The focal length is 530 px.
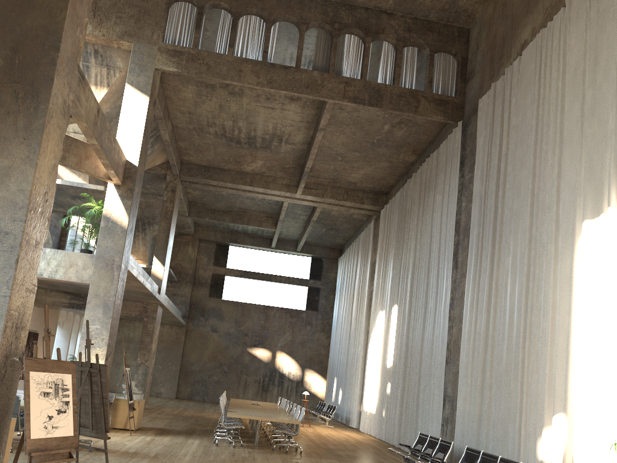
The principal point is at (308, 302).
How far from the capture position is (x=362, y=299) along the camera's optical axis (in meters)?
22.3

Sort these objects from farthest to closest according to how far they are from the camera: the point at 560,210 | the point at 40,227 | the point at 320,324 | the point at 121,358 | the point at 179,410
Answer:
the point at 320,324, the point at 121,358, the point at 179,410, the point at 560,210, the point at 40,227

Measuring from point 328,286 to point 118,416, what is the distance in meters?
18.7

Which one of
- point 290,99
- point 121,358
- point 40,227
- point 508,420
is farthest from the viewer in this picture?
point 121,358

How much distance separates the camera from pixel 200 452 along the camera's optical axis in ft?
34.7

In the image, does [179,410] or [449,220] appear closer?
[449,220]

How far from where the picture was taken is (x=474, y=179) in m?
12.3

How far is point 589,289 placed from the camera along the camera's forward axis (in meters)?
7.66

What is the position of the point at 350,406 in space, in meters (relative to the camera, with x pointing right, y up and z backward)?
(1.74, -4.26, -21.96)

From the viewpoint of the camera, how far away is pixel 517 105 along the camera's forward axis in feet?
34.9

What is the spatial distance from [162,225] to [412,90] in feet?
34.3

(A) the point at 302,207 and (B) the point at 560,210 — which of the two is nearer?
(B) the point at 560,210

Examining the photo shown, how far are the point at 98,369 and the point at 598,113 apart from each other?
27.0 feet

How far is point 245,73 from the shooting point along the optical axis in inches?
524

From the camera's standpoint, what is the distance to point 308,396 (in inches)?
1147

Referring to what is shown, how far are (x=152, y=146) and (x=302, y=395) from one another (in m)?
15.9

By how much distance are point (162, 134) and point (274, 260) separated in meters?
42.0

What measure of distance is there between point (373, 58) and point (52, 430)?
18.2 metres

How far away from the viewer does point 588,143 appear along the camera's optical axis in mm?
8088

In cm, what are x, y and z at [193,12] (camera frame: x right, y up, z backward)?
(-297, 750, -1369)

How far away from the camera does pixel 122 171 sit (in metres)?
12.4

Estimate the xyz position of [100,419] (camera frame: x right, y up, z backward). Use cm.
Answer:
(-288, -161, -735)

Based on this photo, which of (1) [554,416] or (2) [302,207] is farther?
(2) [302,207]
